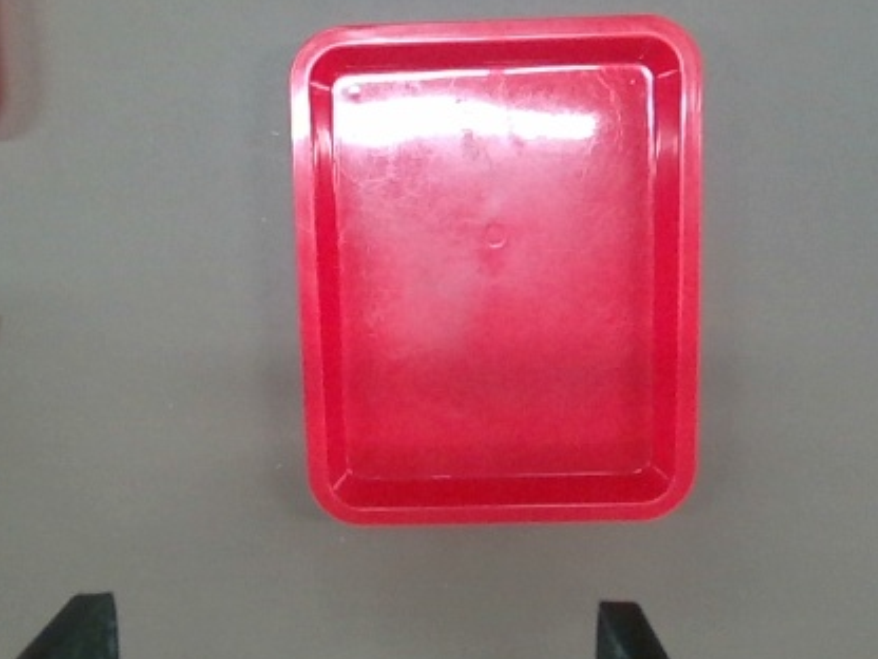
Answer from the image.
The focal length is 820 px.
For this image, determine the depth of the tray at x=494, y=265. Round it. -> 22 inches
Sideways adjustment for the tray at x=494, y=265? Round it. -> right: 3 inches
